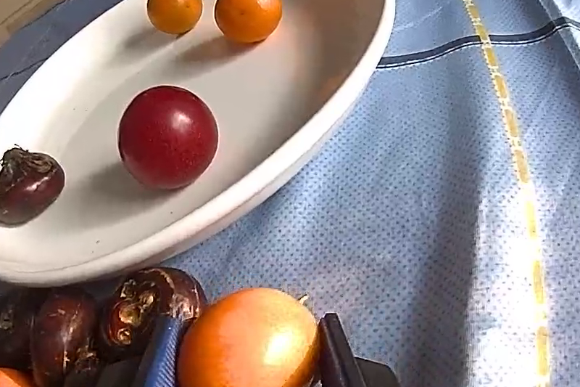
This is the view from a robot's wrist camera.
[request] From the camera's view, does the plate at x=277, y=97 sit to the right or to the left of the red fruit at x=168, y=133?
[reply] right
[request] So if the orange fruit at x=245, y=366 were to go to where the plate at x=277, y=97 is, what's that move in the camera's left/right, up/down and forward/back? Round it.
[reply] right: 0.01 m, up: 0.09 m, forward: 0.09 m
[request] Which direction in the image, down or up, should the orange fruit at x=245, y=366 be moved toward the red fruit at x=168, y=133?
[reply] up
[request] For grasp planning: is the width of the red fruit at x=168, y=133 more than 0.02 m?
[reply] yes
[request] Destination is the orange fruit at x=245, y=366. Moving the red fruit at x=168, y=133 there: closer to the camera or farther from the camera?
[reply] closer
